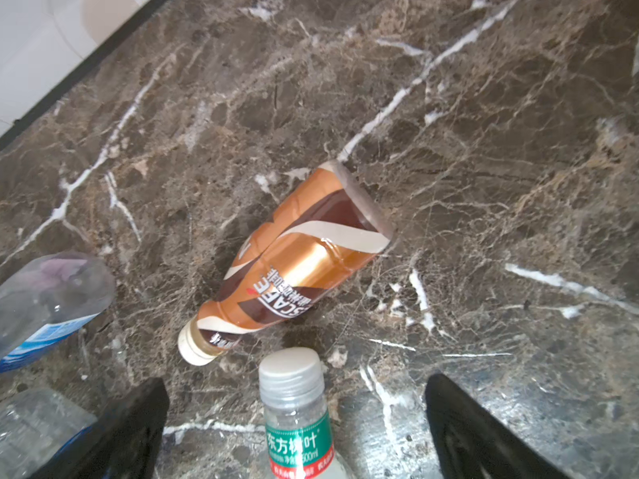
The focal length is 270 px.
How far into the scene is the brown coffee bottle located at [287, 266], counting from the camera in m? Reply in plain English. Seen from the camera, the brown coffee bottle located at [287, 266] lies at a depth of 0.142 meters.
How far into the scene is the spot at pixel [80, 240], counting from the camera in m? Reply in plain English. Seen from the camera, the spot at pixel [80, 240] lies at a depth of 0.237 meters.
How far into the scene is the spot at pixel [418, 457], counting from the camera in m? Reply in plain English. Seen from the camera, the spot at pixel [418, 457] lies at a depth of 0.190 meters.
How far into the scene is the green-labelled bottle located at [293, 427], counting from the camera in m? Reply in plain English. Seen from the camera, the green-labelled bottle located at [293, 427] lies at a depth of 0.153 meters.
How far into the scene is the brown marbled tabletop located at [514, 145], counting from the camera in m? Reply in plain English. Seen from the camera, the brown marbled tabletop located at [514, 145] lies at a depth of 0.179 meters.
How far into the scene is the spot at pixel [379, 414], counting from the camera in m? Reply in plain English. Seen from the camera, the spot at pixel [379, 414] lies at a depth of 0.194 meters.
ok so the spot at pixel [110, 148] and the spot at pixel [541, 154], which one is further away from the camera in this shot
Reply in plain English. In terms of distance to the camera, between the spot at pixel [110, 148] and the spot at pixel [541, 154] the larger belongs to the spot at pixel [110, 148].
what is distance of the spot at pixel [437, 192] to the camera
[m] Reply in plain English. The spot at pixel [437, 192] has a depth from the camera of 0.187 meters.
